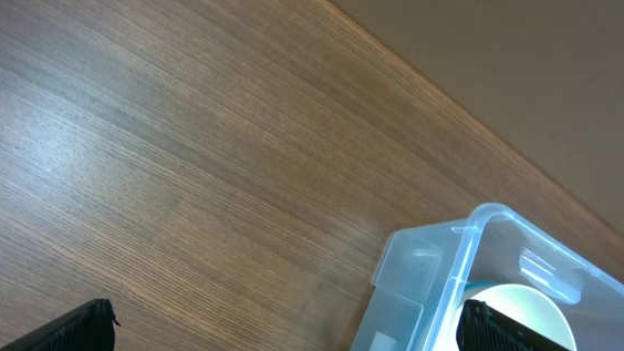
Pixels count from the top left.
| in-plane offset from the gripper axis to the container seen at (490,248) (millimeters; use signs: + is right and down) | (191, 126) |
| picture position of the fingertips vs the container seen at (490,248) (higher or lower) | lower |
